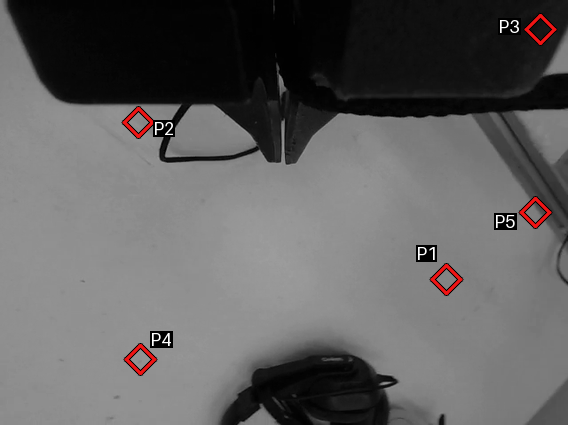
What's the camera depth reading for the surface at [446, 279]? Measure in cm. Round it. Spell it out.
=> Forty-four centimetres
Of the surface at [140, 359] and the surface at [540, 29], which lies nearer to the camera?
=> The surface at [540, 29]
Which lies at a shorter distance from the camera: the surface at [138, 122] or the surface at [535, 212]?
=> The surface at [138, 122]
